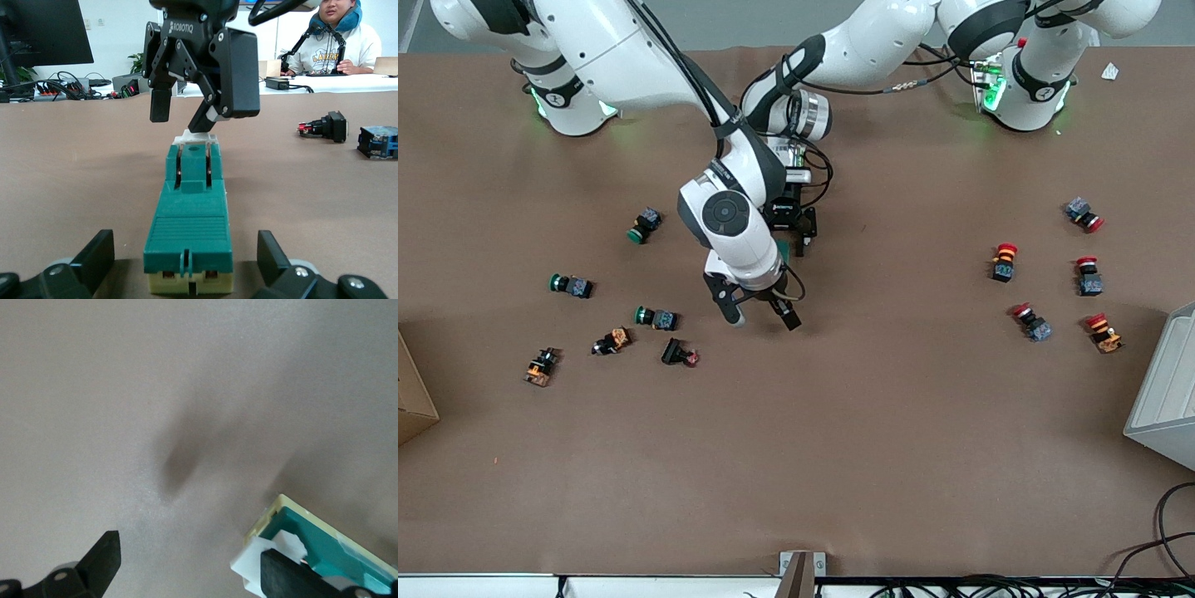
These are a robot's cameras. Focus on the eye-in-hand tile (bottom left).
- What lateral offset separates the white handle at x=250, y=561 from the gripper's fingertips?
Options: left by 1.3 in | right by 1.3 in
- right by 1.3 in
- Compute the up-down displacement of the white handle at x=250, y=561 from the gripper's pointing axis in the gripper frame.
- down by 0.3 in
